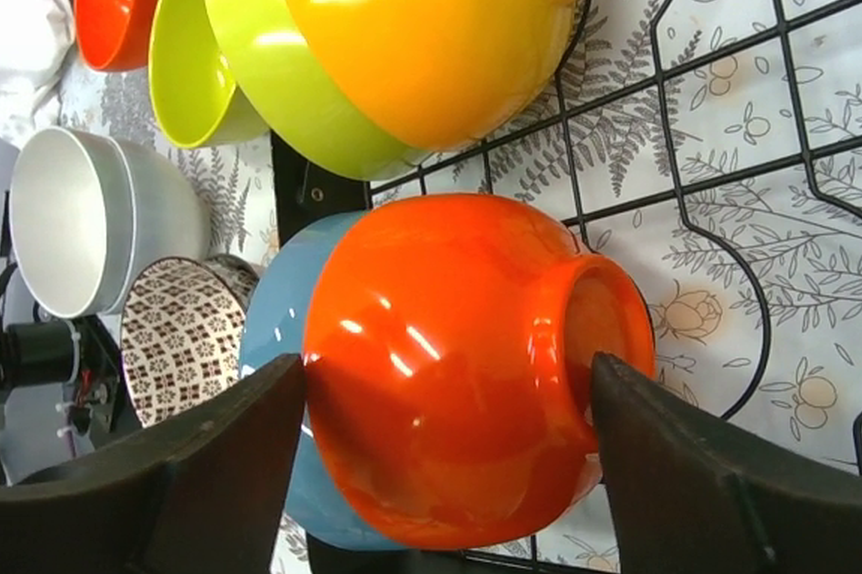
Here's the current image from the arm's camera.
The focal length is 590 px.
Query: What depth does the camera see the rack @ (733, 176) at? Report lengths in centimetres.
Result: Depth: 19.1 centimetres.
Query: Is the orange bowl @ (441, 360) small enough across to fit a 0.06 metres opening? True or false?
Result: False.
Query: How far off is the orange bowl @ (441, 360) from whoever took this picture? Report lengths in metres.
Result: 0.127 metres from the camera.
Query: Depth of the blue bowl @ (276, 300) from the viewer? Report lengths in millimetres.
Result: 156 millimetres or so.
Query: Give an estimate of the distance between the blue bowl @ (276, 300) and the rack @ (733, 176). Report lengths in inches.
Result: 5.8 inches
